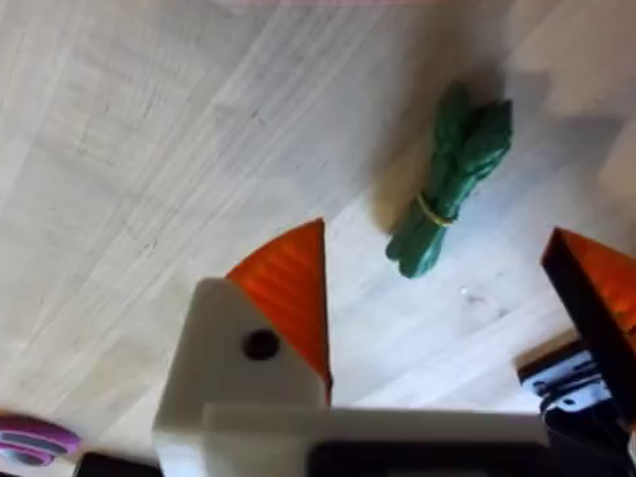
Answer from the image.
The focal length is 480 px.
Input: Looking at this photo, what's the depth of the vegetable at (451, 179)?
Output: 7.8 inches
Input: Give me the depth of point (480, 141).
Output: 7.3 inches
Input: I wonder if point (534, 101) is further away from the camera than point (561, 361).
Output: no
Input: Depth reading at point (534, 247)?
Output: 10.1 inches
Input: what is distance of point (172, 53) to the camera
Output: 7.8 inches
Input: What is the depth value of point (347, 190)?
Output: 9.3 inches
